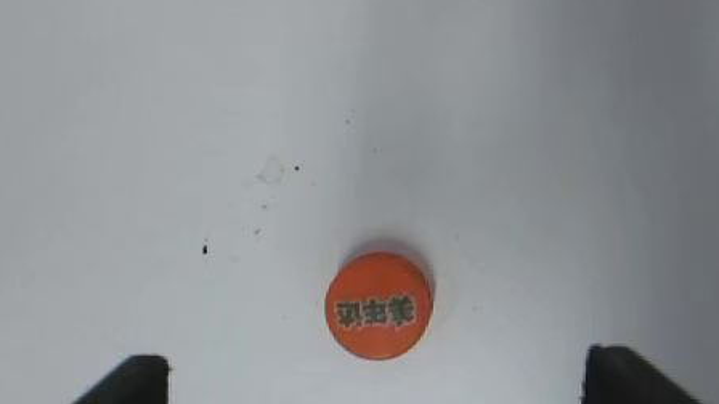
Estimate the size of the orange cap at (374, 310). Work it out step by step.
Physical span: about 2.9 cm
Endpoints: (341, 344), (417, 268)
Apparent span = sqrt((417 - 341)^2 + (344 - 268)^2) = 107 px
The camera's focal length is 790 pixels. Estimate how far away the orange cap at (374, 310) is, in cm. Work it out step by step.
Distance from the camera = focal length * physical span / apparent span = 790 * 2.9 / 107 = 21.4 cm
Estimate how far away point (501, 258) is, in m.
0.217
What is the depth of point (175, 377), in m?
0.239
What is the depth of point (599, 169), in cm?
20.9
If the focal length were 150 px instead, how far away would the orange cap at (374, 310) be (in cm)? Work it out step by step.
Distance from the camera = focal length * physical span / apparent span = 150 * 2.9 / 107 = 4.1 cm
